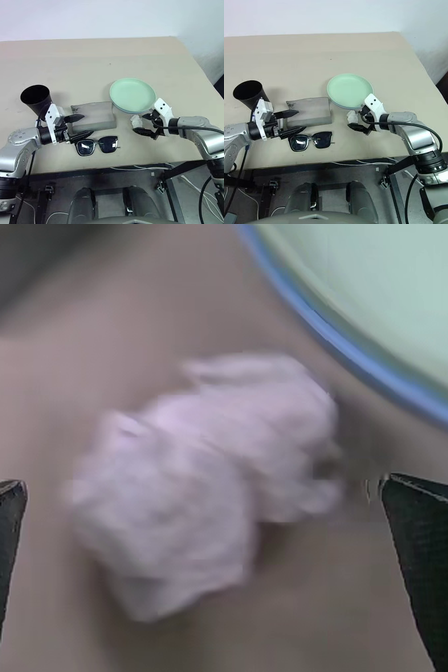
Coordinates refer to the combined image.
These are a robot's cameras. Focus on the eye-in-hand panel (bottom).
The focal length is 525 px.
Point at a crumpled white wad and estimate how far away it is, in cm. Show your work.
Position in the image: (191, 477)
Edge pixels: (93, 552), (329, 394)
Span in the image = √((329 − 93)² + (552 − 394)²) = 284 px
True span ≈ 5.6 cm
Depth = focal length × true span ÷ span in the image = 525 × 5.6 ÷ 284 = 10.4 cm
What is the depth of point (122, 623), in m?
0.107
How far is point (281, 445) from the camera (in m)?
0.100
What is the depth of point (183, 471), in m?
0.096
